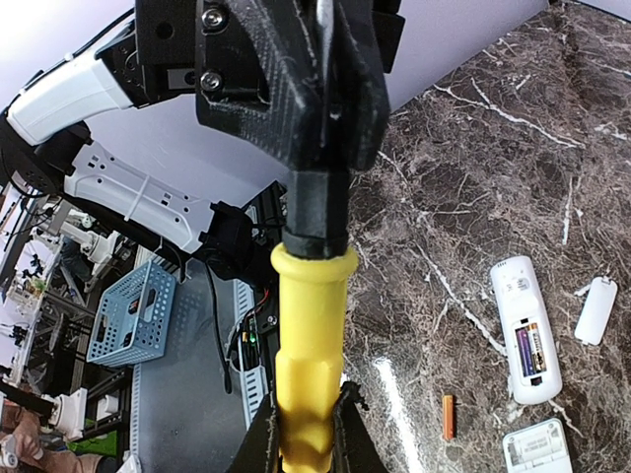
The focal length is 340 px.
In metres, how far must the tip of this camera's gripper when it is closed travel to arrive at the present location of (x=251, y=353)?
0.409

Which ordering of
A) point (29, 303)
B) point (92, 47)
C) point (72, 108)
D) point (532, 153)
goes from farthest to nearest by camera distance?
point (29, 303) > point (532, 153) > point (72, 108) > point (92, 47)

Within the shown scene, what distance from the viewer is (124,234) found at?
65.8 centimetres

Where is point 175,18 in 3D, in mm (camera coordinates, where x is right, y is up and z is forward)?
(-49, 81, 101)

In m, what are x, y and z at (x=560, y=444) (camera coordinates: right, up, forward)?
(0.206, -0.168, 0.183)

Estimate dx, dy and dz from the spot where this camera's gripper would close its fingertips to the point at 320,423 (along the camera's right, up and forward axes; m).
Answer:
(0.003, 0.006, -0.018)

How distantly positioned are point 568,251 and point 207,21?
0.353 m

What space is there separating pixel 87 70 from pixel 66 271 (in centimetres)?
330.5

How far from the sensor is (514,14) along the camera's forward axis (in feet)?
1.509

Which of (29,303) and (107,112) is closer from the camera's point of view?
(107,112)

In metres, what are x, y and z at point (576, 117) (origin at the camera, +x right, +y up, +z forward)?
(0.342, 0.151, 0.314)

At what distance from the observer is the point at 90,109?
9.10 inches

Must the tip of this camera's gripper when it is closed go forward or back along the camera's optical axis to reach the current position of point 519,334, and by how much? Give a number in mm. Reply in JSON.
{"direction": "forward", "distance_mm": 158}

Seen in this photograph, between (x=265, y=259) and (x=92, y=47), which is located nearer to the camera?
(x=92, y=47)

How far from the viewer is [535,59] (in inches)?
15.45

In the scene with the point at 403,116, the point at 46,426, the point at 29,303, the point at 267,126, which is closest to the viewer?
the point at 267,126

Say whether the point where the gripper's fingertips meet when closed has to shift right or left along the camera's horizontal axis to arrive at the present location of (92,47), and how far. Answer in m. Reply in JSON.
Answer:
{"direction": "left", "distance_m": 0.171}

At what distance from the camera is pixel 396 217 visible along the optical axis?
436 mm

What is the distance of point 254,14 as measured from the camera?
0.195 ft

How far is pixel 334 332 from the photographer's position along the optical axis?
0.072 m

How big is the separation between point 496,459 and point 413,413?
9.8 centimetres

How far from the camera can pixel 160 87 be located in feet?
0.400

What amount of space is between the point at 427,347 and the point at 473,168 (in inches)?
9.06

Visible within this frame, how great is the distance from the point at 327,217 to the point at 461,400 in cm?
29.8

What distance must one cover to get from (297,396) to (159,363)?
0.664m

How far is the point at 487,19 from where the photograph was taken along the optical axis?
1.540 ft

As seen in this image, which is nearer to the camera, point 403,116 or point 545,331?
point 545,331
